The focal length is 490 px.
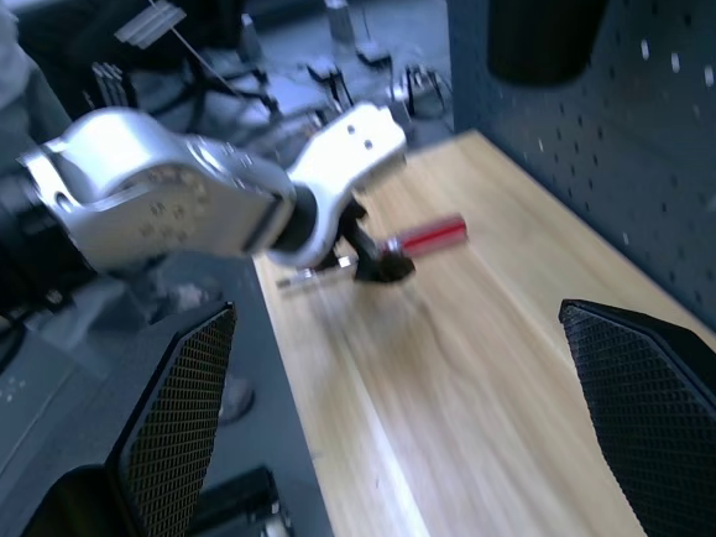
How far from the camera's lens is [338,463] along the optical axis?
1.068 feet

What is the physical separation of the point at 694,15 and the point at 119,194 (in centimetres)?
30.9

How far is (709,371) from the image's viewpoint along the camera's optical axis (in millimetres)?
69

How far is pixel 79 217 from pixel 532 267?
0.34 metres

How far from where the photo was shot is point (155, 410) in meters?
0.07

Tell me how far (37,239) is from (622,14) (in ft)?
1.17

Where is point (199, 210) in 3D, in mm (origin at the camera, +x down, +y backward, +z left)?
(-29, -240, 79)

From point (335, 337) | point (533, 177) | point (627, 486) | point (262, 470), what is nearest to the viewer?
point (627, 486)

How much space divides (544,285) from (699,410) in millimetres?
347

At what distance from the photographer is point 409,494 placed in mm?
302

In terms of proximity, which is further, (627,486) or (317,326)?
(317,326)

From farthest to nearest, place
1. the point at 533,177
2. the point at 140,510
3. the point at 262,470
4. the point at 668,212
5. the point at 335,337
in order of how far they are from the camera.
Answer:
1. the point at 262,470
2. the point at 533,177
3. the point at 335,337
4. the point at 668,212
5. the point at 140,510

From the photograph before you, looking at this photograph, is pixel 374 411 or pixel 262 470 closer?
pixel 374 411

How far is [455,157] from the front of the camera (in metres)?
0.55

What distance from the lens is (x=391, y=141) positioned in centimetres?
31.0

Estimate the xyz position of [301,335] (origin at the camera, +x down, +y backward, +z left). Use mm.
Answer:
(56, -410, 48)

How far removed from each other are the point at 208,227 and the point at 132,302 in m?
0.92

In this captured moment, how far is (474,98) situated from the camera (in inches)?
22.46

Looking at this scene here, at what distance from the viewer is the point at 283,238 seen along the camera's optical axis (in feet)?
1.00

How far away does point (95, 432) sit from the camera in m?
0.06

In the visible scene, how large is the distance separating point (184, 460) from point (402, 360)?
12.18 inches

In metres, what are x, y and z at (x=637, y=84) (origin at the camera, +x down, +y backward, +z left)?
(-0.121, -0.320, -0.184)

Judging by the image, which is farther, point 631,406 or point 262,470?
point 262,470
